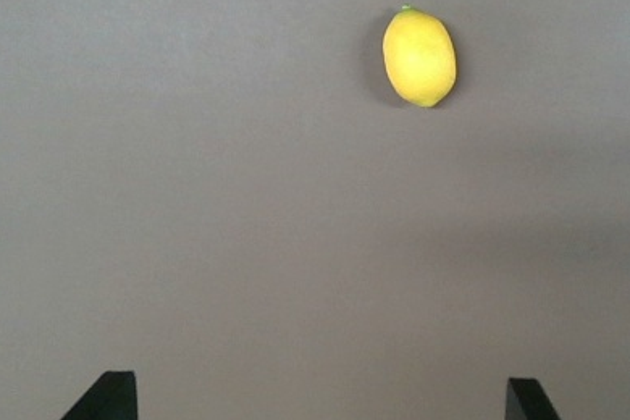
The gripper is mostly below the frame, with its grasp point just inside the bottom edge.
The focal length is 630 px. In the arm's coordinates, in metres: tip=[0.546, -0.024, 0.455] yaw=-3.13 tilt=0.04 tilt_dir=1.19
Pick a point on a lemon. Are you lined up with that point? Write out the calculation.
Lemon: pixel (415, 42)
Where the gripper would land: (360, 174)
Error right in the picture ~ 0.051 m
Error up in the picture ~ 0.122 m
Picture right, in the arm's axes = (cos(yaw), sin(yaw)) = (cos(-3.13), sin(-3.13)) = (-1.000, -0.012)
Picture up, in the arm's axes = (-sin(yaw), cos(yaw)) = (0.012, -1.000)
Move = error right * picture right + error up * picture up = 0.051 * (-1.000, -0.012) + 0.122 * (0.012, -1.000) = (-0.050, -0.123) m
Goal = tip + move = (0.546, -0.024) + (-0.050, -0.123) = (0.496, -0.147) m
Distance to move = sqrt((-0.050)**2 + (-0.123)**2) = 0.133 m
Lined up (within 0.02 m)? 0.133 >= 0.02, so no
